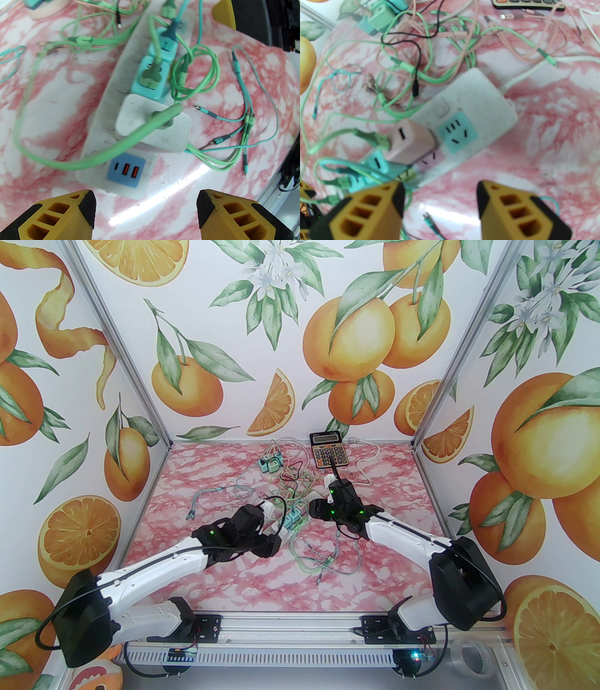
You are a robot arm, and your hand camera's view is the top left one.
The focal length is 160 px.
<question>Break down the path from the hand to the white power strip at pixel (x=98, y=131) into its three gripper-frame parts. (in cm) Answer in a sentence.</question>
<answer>In the tool frame, the white power strip at pixel (x=98, y=131) is offset from the fingertips by 4.0 cm left, 0.0 cm up and 7.7 cm forward.</answer>
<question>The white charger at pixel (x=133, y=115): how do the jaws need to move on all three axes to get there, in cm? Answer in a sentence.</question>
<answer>From the current fingertip position, the white charger at pixel (x=133, y=115) is reached by moving 0.1 cm left, 3.6 cm up and 3.9 cm forward.</answer>
